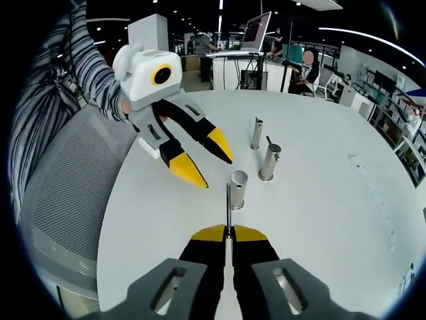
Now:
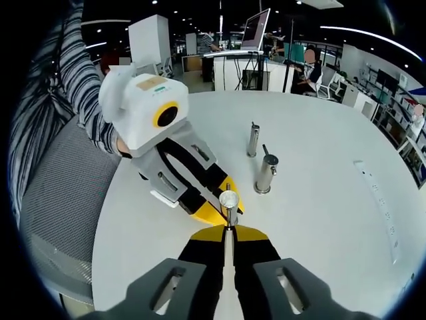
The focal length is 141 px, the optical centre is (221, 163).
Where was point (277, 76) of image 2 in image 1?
[275, 76]
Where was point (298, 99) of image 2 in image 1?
[296, 98]
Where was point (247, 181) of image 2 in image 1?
[251, 171]
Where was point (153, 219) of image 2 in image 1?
[164, 205]
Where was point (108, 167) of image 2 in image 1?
[113, 162]
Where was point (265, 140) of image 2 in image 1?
[266, 134]
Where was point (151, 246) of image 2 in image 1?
[162, 231]
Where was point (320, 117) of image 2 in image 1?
[317, 115]
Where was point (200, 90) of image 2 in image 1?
[198, 89]
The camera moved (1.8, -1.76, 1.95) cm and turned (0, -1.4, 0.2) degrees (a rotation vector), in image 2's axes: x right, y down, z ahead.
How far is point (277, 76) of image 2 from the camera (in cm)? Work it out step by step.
Match in image 1: (275, 76)
Lens distortion: too large to triangulate
Depth: about 159.8 cm
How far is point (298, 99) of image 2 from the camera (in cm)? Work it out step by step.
Match in image 1: (296, 98)
Lens distortion: too large to triangulate
Depth: about 50.2 cm
